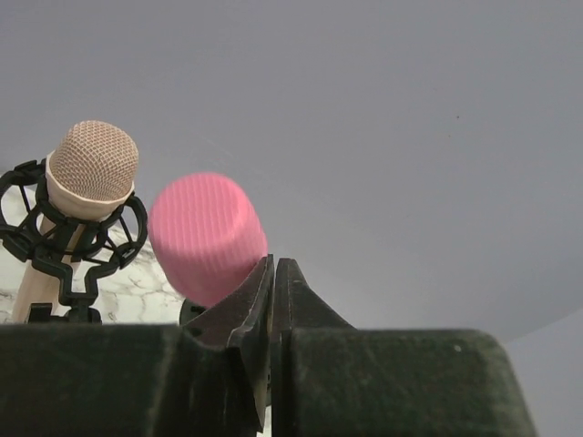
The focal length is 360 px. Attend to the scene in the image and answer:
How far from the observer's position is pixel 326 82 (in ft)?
1.56

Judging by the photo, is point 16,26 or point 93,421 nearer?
point 93,421

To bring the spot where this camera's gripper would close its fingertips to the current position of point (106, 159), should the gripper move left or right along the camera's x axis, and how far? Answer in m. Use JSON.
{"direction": "left", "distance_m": 0.100}

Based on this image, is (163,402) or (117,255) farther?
(117,255)

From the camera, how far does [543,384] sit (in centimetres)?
81.5

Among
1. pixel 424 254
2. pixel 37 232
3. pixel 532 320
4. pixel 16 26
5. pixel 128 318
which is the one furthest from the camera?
pixel 532 320

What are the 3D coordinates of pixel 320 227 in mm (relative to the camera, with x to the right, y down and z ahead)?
(47, 8, 643)

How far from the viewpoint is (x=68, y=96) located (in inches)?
18.76

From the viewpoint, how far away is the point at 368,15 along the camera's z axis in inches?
16.71

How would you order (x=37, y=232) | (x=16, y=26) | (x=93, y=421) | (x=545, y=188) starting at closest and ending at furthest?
(x=93, y=421)
(x=37, y=232)
(x=16, y=26)
(x=545, y=188)

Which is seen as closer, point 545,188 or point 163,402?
point 163,402

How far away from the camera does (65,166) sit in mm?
199

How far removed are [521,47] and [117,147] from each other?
499 mm

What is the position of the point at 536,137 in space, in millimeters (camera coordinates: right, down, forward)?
(369, -130, 536)

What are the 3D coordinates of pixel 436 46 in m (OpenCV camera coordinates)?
(0.182, -0.224, 0.450)

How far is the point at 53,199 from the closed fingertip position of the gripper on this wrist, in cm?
15.6

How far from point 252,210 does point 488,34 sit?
17.87 inches

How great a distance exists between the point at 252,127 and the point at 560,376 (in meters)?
0.87

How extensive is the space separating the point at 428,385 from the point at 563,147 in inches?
26.43

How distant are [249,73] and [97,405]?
485 millimetres

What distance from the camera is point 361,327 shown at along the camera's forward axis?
0.85 metres

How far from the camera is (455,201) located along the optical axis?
611mm

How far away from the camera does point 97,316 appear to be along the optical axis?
0.657ft

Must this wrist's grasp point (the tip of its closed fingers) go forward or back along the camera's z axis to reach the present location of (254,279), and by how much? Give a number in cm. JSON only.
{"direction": "back", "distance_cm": 3.3}

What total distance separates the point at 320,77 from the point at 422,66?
0.441ft

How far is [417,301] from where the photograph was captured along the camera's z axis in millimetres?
792

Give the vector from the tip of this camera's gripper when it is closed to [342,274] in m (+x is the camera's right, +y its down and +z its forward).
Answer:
(0.104, 0.086, 0.577)
